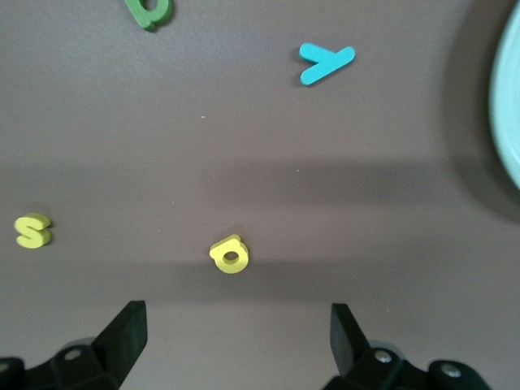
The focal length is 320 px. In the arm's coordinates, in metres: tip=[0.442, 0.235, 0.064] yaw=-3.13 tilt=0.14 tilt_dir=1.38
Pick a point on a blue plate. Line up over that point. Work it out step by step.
Blue plate: at (504, 91)
Spot straight below the gripper: (248, 257)
Offset right in the image ~ 0.152 m
Offset up in the image ~ 0.111 m
Image right, in the arm's axes = (cos(yaw), sin(yaw)) = (cos(-3.13), sin(-3.13)) = (-1.000, -0.012)
Image up, in the arm's axes = (-sin(yaw), cos(yaw)) = (0.012, -1.000)
Move = offset right * image right + offset up * image up = 0.152 * (-1.000, -0.012) + 0.111 * (0.012, -1.000) = (-0.151, -0.113) m
Goal = tip + move = (0.442, 0.235) + (-0.151, -0.113) = (0.291, 0.122) m
Length of the move = sqrt((-0.151)**2 + (-0.113)**2) = 0.189 m
Lined up to begin with (within 0.02 m)? 0.189 >= 0.02, so no
